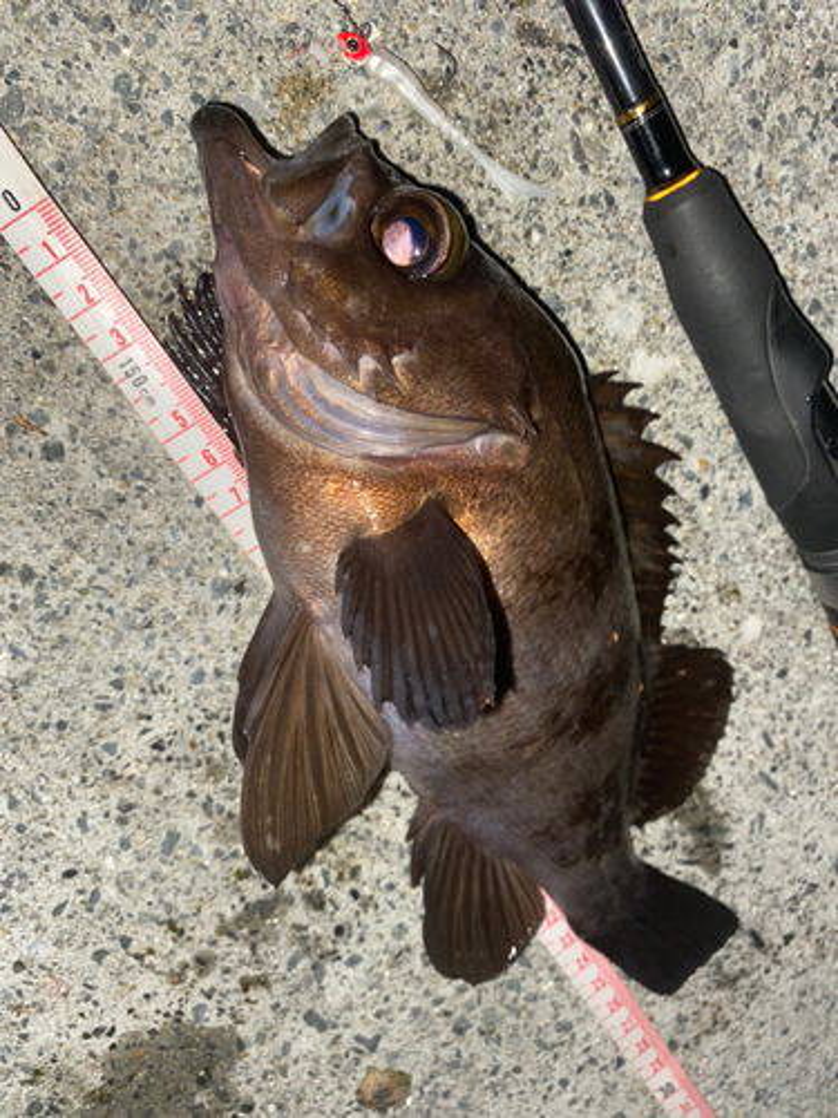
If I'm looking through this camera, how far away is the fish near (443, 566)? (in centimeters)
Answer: Its depth is about 19.7 centimeters.
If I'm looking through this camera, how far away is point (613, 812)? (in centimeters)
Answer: Its depth is about 24.5 centimeters.
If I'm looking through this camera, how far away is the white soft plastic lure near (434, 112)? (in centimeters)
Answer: Its depth is about 24.4 centimeters.
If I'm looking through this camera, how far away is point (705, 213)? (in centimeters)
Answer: Its depth is about 22.6 centimeters.
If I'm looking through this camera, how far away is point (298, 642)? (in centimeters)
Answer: Its depth is about 22.2 centimeters.
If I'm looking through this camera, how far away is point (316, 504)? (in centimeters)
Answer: Its depth is about 20.7 centimeters.
